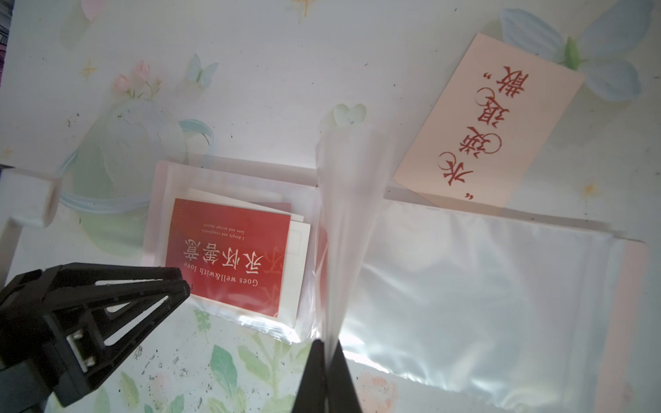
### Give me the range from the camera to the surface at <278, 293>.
0.229 m

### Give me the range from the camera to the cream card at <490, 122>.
0.206 m

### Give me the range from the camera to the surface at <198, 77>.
0.283 m

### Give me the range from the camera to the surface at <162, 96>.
0.295 m

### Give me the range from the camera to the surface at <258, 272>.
0.234 m

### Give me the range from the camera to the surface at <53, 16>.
0.350 m

